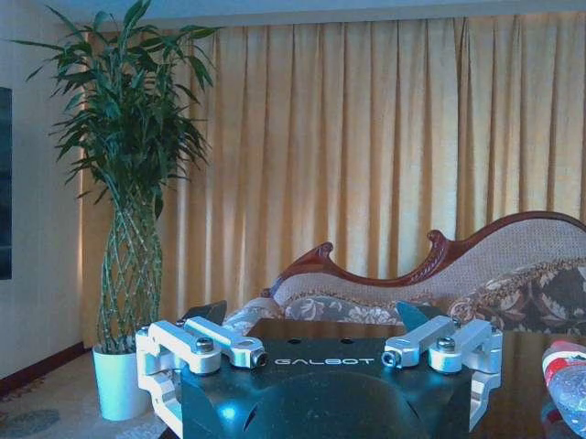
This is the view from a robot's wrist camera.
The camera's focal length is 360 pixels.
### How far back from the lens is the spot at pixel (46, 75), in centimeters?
226.6

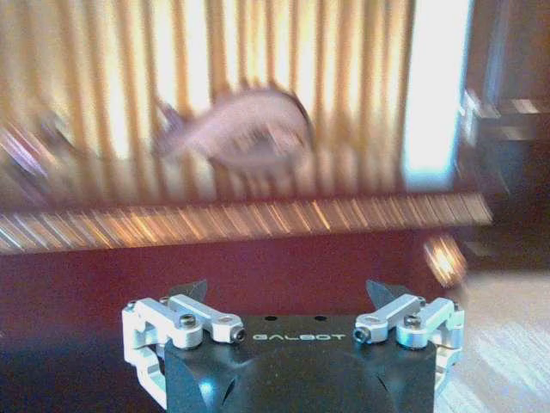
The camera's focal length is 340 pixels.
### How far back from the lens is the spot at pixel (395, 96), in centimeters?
238.1

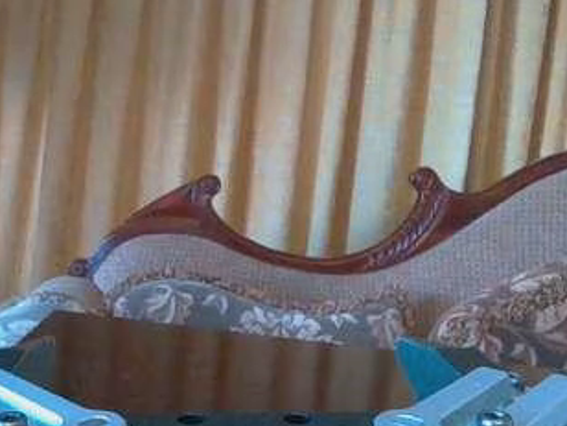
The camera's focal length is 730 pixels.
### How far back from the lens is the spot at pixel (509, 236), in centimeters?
191.4

